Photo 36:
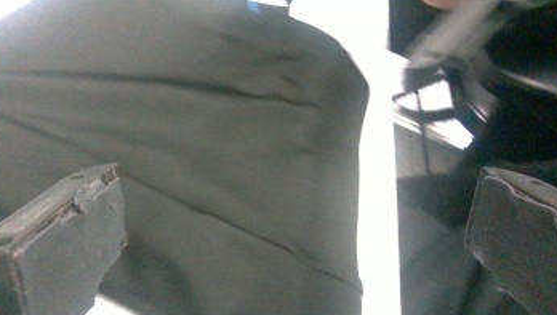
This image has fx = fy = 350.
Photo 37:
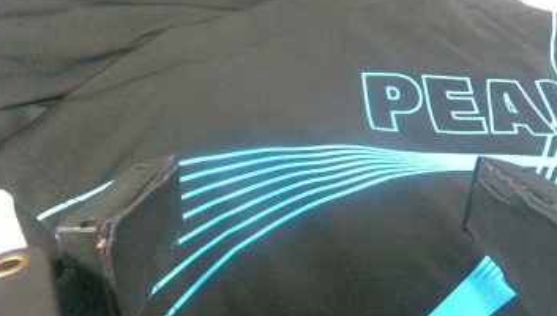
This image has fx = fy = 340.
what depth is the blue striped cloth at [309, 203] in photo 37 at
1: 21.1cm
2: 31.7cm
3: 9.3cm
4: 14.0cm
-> 4
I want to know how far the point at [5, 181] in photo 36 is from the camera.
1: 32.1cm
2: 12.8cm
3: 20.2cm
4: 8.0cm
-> 2
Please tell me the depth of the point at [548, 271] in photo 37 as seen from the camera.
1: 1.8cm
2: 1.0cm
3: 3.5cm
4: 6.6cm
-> 4
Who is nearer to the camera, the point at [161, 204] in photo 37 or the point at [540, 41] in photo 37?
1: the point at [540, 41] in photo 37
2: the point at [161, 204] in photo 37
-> 2
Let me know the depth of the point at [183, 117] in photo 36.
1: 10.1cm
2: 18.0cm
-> 2
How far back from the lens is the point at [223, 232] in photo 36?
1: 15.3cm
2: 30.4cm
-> 1
